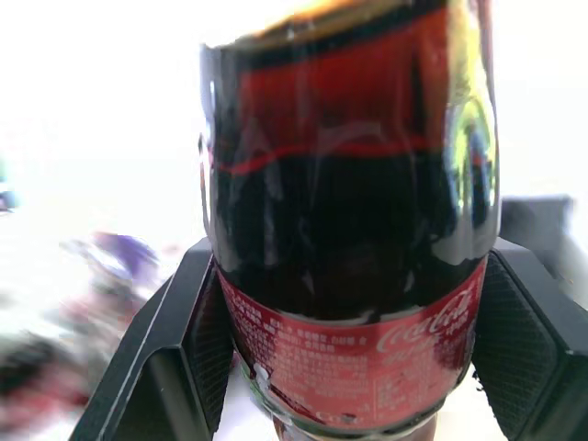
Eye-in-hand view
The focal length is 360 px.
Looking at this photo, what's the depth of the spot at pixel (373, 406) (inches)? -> 2.4
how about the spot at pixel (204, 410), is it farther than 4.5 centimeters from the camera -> Yes.
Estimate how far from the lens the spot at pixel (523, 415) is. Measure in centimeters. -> 6.1
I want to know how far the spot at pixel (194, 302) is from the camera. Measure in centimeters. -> 6.2
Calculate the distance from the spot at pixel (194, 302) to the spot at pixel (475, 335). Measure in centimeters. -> 5.5
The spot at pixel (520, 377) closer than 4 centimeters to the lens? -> No.
